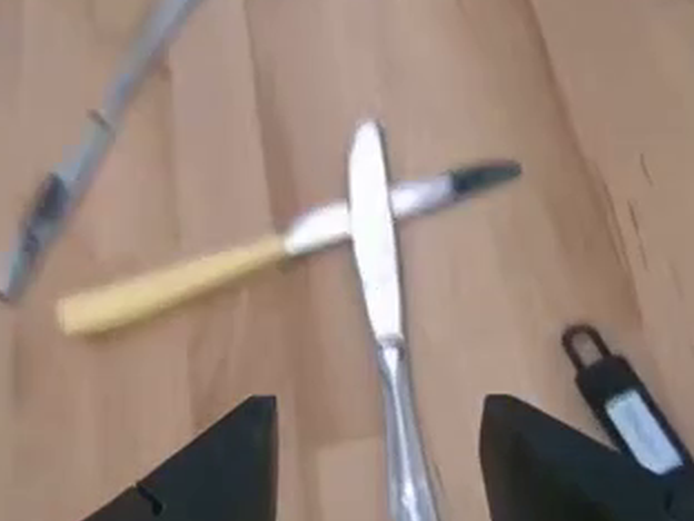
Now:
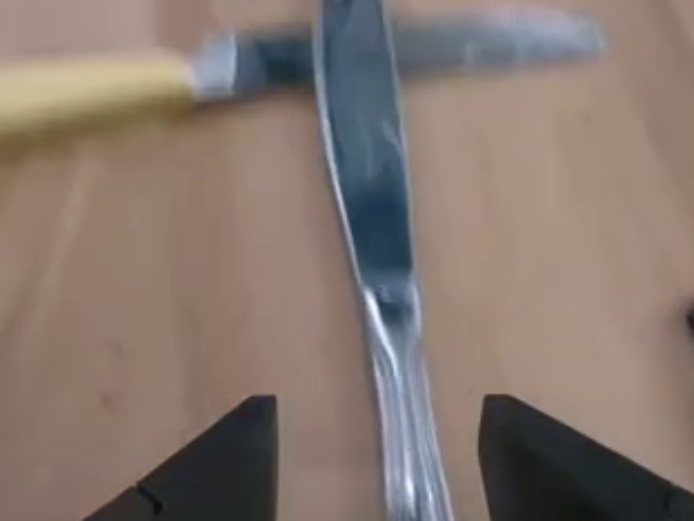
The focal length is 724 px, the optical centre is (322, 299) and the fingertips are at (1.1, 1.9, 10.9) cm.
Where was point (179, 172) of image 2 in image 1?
[287, 295]
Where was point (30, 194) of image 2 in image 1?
[219, 318]
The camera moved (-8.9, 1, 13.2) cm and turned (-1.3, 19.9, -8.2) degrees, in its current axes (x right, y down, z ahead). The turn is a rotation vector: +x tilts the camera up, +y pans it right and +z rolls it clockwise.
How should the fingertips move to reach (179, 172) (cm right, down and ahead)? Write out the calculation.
Same point in image 1: (287, 295)
Lens distortion: small
Corrected for the turn = (287, 295) rotated by (1.3, -19.9, 8.2) degrees = (23, 253)
Shift in x = 23 - 179 = -156 px
Pixels from centre = 23 - 322 = -299 px
Depth = (focal length * move right - pixels from centre * move ahead) / shift = (724 * (-8.9) - (-299) * 13.2) / (-156) = (-6443.6 - (-3946.8)) / (-156) = -2496.8 / (-156) = 16.0 cm
Right of the camera = (x - centre x) * depth / focal length = (179 - 322) * 16.0 / 724 = -3.2 cm
Down from the camera = (y - centre y) * depth / focal length = (172 - 299) * 16.0 / 724 = -2.8 cm
Offset = (right, down, depth) - fingertips = (-3.2, -2.8, 16.0) - (1.1, 1.9, 10.9) = (-4.3, -4.7, 5.1) cm
Between the fingers? no
